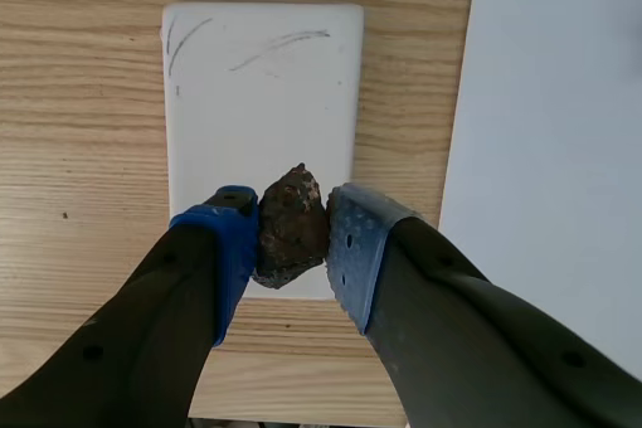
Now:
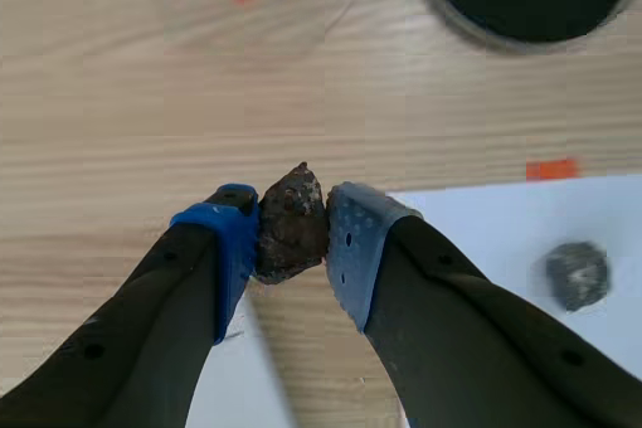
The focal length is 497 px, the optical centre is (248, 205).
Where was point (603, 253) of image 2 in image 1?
out of view
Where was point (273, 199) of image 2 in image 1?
on the gripper
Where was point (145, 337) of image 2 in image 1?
on the gripper
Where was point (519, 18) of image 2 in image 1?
out of view
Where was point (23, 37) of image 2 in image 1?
out of view
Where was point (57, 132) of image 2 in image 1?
out of view
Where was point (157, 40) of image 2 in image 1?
out of view
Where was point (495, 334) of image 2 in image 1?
on the gripper
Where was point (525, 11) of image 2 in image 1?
out of view
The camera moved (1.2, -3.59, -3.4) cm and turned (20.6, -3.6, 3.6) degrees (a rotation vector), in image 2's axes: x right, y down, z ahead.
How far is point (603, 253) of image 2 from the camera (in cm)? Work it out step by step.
Same point in image 1: out of view, so can't triangulate
Depth by eye: about 18.2 cm
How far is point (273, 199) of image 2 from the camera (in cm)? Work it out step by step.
Same point in image 1: it moves with the camera, so can't triangulate
Depth by eye: about 13.4 cm
